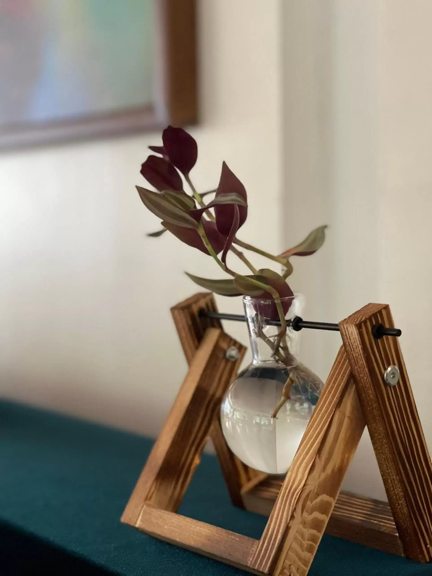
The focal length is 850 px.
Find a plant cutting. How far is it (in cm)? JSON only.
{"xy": [254, 287], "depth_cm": 45.9}
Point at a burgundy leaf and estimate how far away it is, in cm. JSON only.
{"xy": [229, 209], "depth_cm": 45.7}
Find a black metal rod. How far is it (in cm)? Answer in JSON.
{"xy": [301, 324], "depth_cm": 46.9}
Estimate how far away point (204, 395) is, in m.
0.523
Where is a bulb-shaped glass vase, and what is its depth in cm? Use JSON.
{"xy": [267, 391], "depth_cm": 46.8}
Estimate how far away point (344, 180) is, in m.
0.609
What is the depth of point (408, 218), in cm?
56.9
